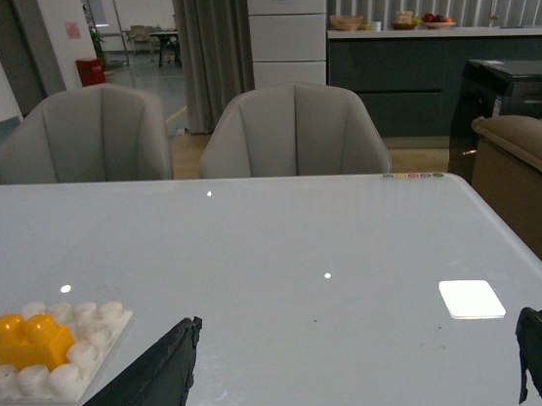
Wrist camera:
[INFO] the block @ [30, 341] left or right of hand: left
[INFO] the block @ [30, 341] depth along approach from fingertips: 200 mm
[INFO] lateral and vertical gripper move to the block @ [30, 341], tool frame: left: 285 mm / down: 213 mm
